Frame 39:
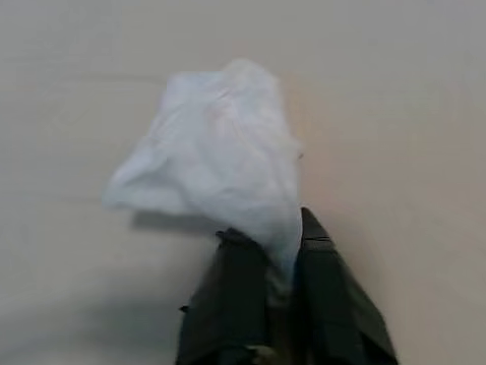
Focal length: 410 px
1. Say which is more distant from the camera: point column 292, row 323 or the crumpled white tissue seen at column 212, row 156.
the crumpled white tissue seen at column 212, row 156
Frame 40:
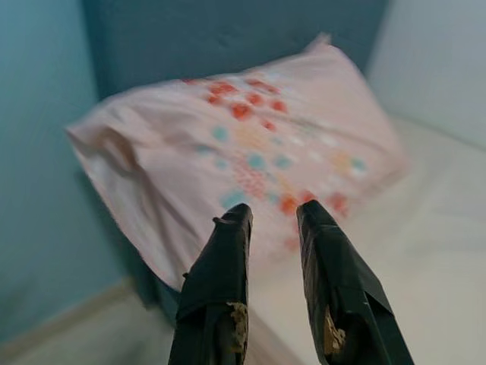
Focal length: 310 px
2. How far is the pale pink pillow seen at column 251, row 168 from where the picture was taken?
approx. 0.46 m
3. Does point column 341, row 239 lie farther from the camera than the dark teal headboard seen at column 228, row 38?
no
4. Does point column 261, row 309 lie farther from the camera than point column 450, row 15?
no
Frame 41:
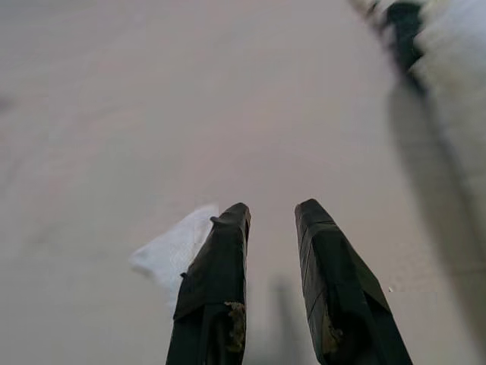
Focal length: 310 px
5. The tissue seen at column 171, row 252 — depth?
approx. 0.21 m
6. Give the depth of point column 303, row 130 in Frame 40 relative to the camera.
approx. 0.55 m
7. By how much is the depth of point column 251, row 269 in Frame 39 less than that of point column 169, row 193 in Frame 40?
0.38 m
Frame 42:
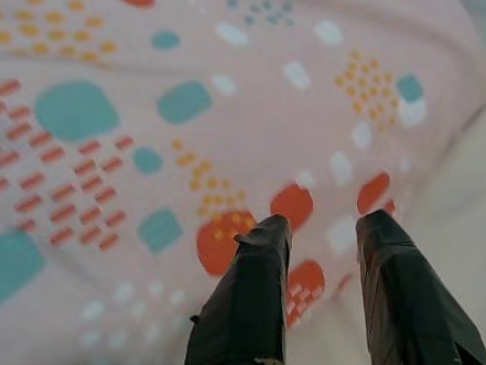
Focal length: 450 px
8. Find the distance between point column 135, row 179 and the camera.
approx. 0.19 m
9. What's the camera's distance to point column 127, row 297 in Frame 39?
approx. 0.09 m
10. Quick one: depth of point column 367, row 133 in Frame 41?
approx. 0.28 m
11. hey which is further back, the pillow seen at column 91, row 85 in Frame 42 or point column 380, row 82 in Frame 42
point column 380, row 82 in Frame 42
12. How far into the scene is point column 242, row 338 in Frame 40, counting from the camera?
approx. 0.07 m
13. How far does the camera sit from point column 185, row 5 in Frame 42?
approx. 0.25 m
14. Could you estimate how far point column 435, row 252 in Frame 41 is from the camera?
approx. 0.20 m
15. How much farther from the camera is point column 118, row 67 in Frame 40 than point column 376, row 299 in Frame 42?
0.40 m
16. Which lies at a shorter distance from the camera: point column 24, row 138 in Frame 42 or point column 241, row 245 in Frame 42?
point column 241, row 245 in Frame 42
